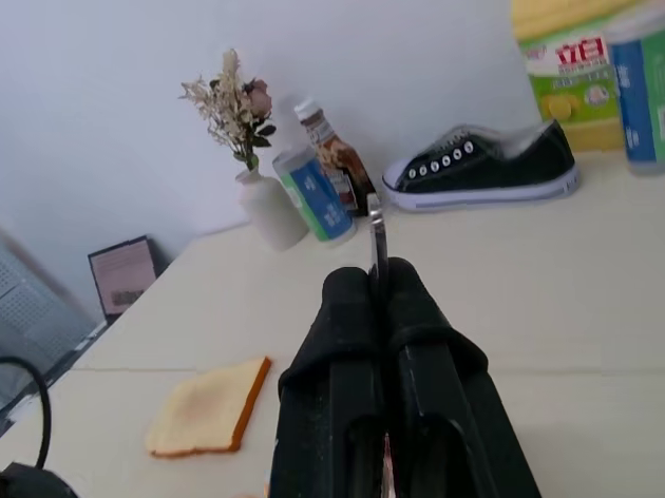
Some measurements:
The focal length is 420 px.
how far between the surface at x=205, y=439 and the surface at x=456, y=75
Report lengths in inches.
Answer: roughly 21.6 in
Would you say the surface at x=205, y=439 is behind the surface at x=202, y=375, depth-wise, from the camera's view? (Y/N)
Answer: N
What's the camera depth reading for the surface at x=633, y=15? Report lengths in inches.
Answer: roughly 14.5 in
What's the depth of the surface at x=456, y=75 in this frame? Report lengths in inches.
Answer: roughly 22.8 in
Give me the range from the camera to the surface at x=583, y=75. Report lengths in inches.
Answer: roughly 17.7 in
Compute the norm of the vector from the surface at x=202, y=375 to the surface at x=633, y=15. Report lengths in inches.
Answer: roughly 22.2 in
